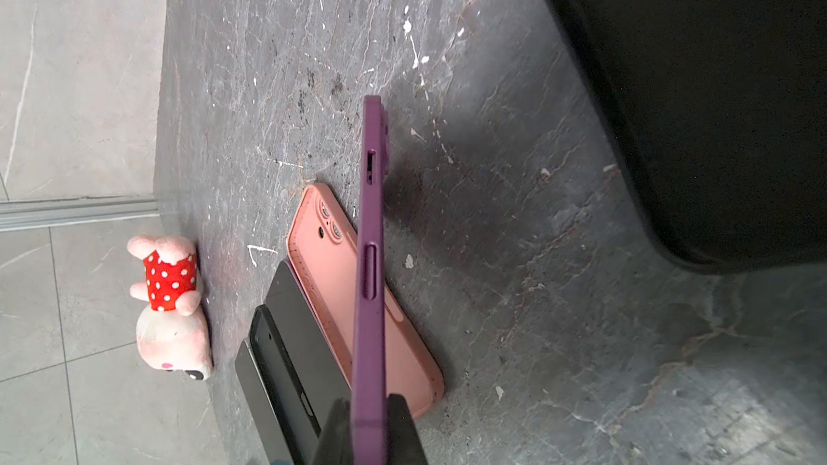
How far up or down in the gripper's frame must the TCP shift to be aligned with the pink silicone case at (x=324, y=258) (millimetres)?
down by 48 mm

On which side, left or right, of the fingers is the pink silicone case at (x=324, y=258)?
left

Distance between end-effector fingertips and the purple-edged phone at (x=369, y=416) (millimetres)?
24 mm

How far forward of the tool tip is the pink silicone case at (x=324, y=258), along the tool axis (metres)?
0.156 m

